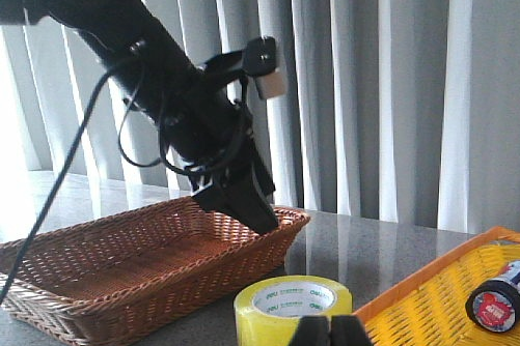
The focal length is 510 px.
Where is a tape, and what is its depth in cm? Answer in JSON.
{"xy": [256, 312], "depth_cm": 46.4}
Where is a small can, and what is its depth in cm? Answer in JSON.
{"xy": [499, 303], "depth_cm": 47.3}
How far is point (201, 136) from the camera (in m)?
0.410
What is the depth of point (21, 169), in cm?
141.6
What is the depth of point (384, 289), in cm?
61.9
